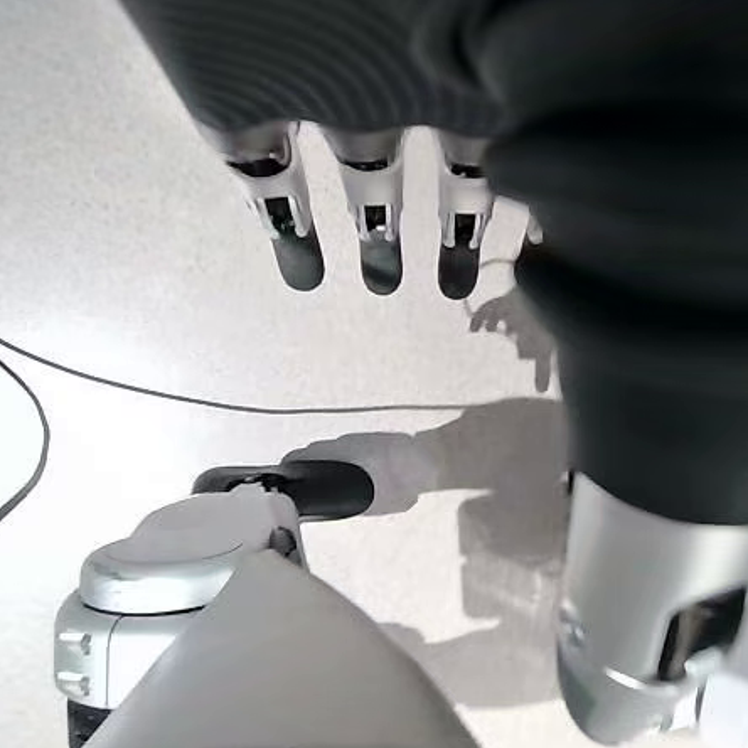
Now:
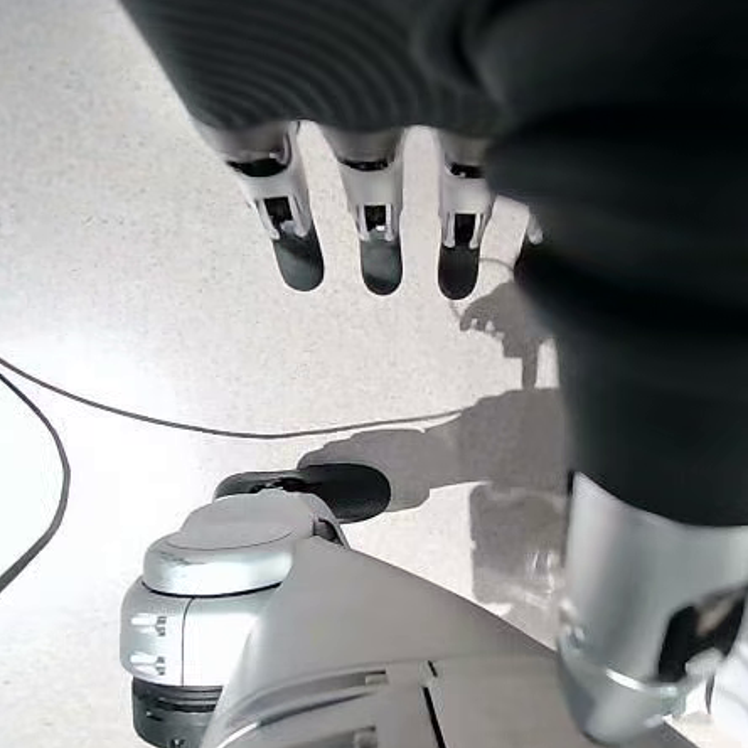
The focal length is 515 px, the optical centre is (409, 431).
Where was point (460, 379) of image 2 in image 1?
[451, 378]
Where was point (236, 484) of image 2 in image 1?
[213, 478]
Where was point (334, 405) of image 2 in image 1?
[320, 399]
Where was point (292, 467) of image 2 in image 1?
[274, 462]
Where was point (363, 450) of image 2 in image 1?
[347, 448]
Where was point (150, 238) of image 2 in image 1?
[135, 223]
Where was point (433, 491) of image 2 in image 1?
[422, 490]
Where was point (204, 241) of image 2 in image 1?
[191, 228]
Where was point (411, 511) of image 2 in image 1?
[398, 509]
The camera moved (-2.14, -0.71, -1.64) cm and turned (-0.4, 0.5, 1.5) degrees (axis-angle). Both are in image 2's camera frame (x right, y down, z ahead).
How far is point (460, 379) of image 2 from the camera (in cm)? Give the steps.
Match in image 1: (451, 378)
Lens distortion: small
With the camera's turn undone = (451, 378) rotated by (0.4, -0.5, -1.5) degrees = (445, 373)
Shift in x = 445 - 460 = -15 px
Pixels from centre = 445 - 409 = 36 px
Depth = (focal length * move right - pixels from centre * move ahead) / shift = (515 * (-2.14) - 36 * (-1.64)) / (-15) = (-1102.1 - (-59.04)) / (-15) = -1043.06 / (-15) = 69.5 cm
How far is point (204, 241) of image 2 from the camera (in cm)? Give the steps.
Match in image 1: (191, 228)
Lens distortion: small
With the camera's turn undone = (191, 228) rotated by (0.4, -0.5, -1.5) degrees = (180, 229)
Shift in x = 180 - 204 = -24 px
Pixels from centre = 180 - 409 = -229 px
Depth = (focal length * move right - pixels from centre * move ahead) / shift = (515 * (-2.14) - (-229) * (-1.64)) / (-24) = (-1102.1 - 375.56) / (-24) = -1477.66 / (-24) = 61.6 cm
